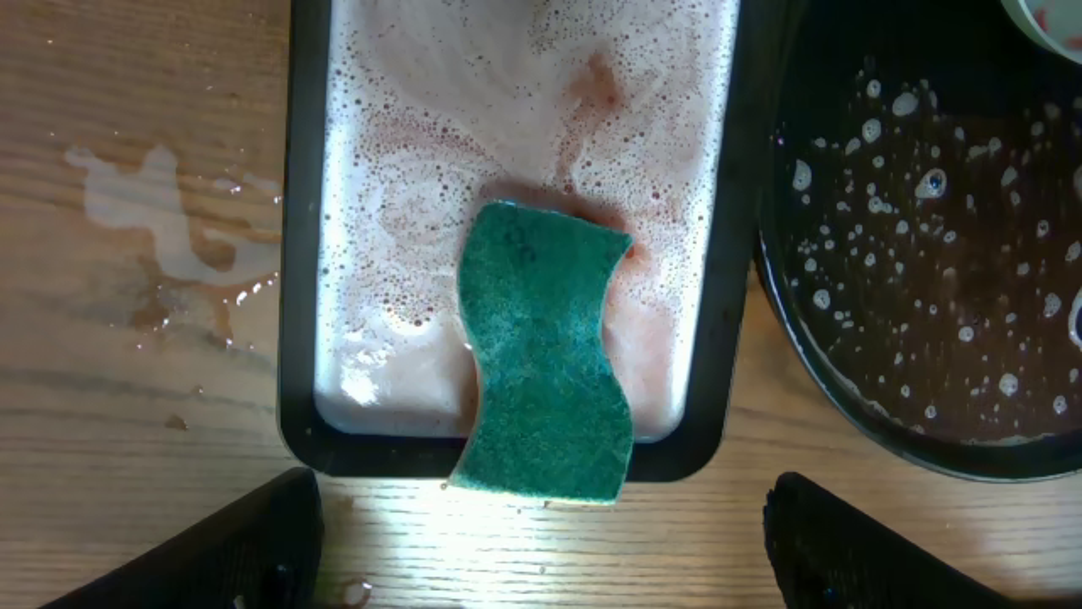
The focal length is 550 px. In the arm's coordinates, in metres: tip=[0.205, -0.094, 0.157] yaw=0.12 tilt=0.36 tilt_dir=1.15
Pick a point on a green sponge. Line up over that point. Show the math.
Green sponge: at (545, 354)
Where the gripper would land: (481, 338)
Offset right in the picture ~ 0.026 m
Offset up in the picture ~ -0.005 m
Picture right, in the arm's axes = (cos(yaw), sin(yaw)) = (cos(0.12), sin(0.12)) = (0.993, 0.120)
Picture up, in the arm's axes = (-sin(yaw), cos(yaw)) = (-0.120, 0.993)
Move = offset right * picture right + offset up * picture up = 0.026 * (0.993, 0.120) + (-0.005) * (-0.120, 0.993) = (0.026, -0.002) m
New position = tip + move = (0.205, -0.094) + (0.026, -0.002) = (0.231, -0.096) m
Distance to move = sqrt(0.026**2 + (-0.002)**2) = 0.026 m
Lined up before moving (within 0.02 m)? 0.026 >= 0.02, so no
